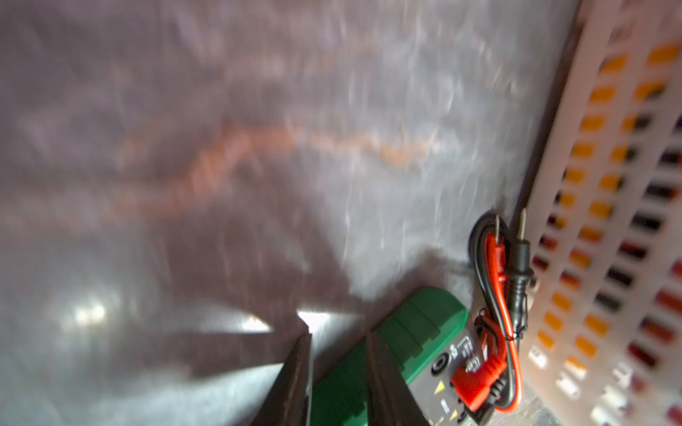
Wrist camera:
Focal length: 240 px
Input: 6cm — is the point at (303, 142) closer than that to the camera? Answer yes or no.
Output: No
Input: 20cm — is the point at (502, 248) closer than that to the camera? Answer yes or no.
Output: Yes
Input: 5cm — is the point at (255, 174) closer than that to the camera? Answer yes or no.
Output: No
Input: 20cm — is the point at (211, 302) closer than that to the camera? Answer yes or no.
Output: Yes
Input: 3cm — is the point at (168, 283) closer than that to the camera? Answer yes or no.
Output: No
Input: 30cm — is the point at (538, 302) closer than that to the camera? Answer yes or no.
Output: Yes
